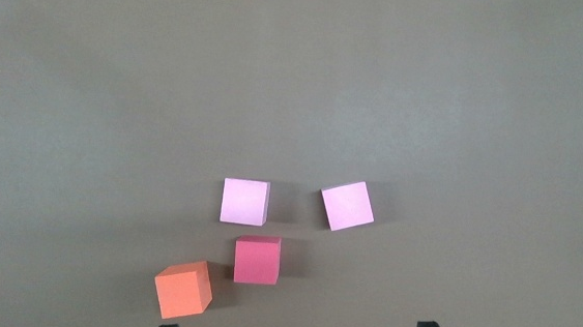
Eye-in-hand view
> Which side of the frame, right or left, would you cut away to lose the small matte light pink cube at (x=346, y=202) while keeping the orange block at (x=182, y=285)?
right
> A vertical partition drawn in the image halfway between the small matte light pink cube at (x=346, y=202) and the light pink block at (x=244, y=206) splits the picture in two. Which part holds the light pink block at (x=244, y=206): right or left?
left
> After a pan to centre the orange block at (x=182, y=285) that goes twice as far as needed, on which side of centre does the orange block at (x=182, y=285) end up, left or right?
right
